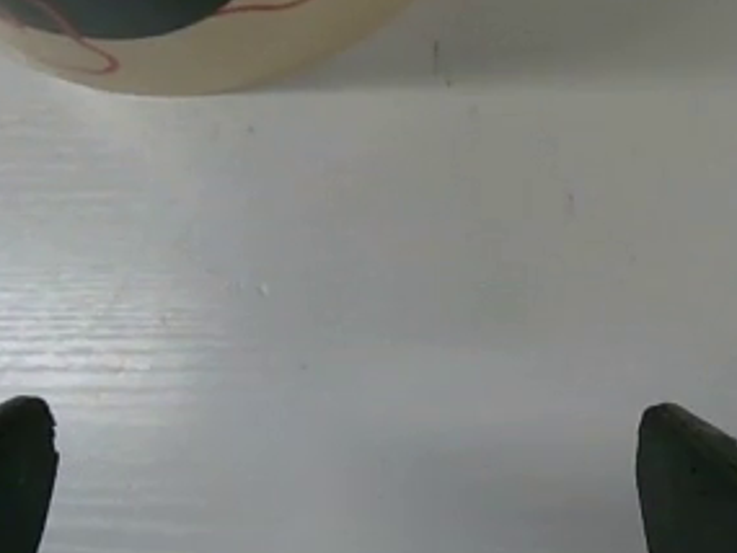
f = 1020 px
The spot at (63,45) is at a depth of 0.26 meters.
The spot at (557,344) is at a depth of 0.29 meters.
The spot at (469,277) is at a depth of 0.29 meters.
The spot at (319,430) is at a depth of 0.29 meters.
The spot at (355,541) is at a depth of 0.28 meters.
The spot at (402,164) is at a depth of 0.30 meters.
